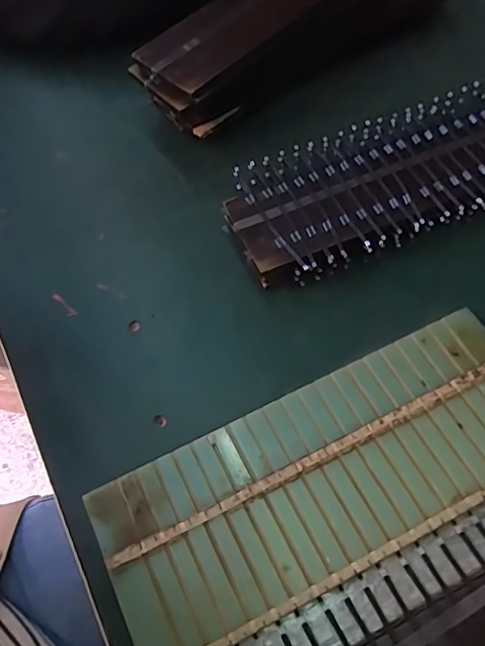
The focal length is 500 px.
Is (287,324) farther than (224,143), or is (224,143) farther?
(224,143)

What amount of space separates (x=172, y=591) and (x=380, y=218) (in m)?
0.265

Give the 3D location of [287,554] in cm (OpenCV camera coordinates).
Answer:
(2.3, 12.3, 26.5)

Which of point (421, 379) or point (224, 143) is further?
point (224, 143)

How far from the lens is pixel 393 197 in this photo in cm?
35.4

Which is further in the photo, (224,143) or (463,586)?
(224,143)

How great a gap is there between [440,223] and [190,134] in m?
0.203

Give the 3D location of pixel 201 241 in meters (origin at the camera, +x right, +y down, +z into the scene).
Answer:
(-0.032, -0.060, 0.372)

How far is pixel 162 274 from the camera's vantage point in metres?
0.359

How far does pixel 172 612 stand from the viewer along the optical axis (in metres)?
0.250

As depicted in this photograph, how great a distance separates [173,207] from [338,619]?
29.3cm

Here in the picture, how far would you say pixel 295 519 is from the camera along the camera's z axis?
273 mm

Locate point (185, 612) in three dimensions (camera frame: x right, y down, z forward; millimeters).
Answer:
(-30, 149, 251)

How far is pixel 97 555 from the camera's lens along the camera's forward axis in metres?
0.265

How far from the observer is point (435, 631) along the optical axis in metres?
0.250

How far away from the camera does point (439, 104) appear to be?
40.5 centimetres

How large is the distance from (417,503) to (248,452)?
0.313 ft

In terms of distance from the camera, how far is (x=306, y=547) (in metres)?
0.267

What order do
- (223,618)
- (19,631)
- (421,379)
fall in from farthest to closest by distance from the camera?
1. (19,631)
2. (421,379)
3. (223,618)

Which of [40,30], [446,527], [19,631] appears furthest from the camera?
[40,30]

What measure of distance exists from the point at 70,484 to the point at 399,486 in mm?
188

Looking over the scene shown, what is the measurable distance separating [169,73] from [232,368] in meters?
0.221

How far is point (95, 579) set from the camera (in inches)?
10.32
